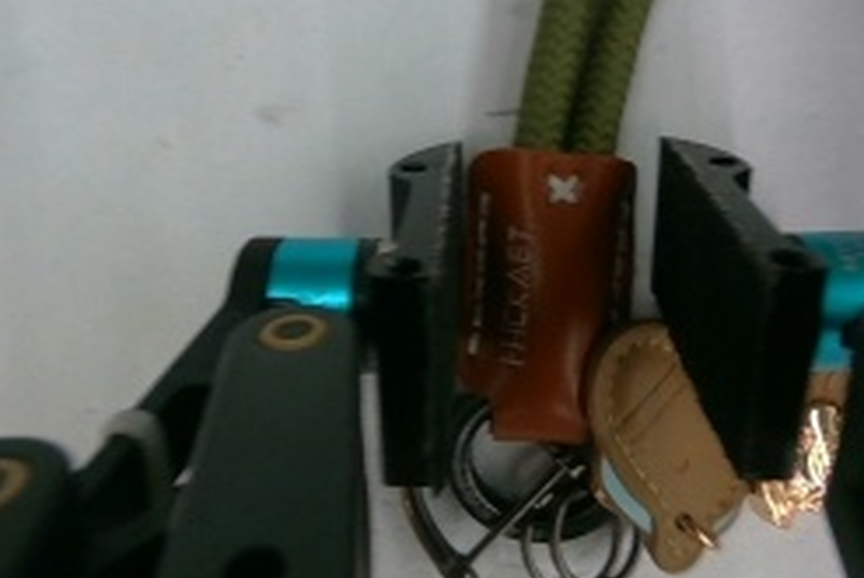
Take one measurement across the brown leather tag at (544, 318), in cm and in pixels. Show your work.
Real size ≈ 3.7 cm
Opposite edges: (537, 438), (555, 155)
Size in pixels = √((555 - 537)² + (438 - 155)²) = 284 px
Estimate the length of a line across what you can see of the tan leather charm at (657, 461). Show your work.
Real size ≈ 3.0 cm
Opposite edges: (603, 351), (701, 549)
Size in pixels = √((701 - 603)² + (549 - 351)²) = 221 px
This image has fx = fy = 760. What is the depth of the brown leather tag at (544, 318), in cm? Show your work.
Distance from the camera = focal length · real size / size in pixels = 760 · 3.7 / 284 = 9.9 cm
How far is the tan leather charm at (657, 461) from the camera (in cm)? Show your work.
Distance from the camera = focal length · real size / size in pixels = 760 · 3.0 / 221 = 10.3 cm
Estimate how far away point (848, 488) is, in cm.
6.4
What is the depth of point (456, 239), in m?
0.084
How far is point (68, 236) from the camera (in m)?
0.106
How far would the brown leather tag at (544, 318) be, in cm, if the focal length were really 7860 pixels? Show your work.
Distance from the camera = focal length · real size / size in pixels = 7860 · 3.7 / 284 = 102.4 cm
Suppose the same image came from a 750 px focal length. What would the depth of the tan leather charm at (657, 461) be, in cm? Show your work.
Distance from the camera = focal length · real size / size in pixels = 750 · 3.0 / 221 = 10.2 cm
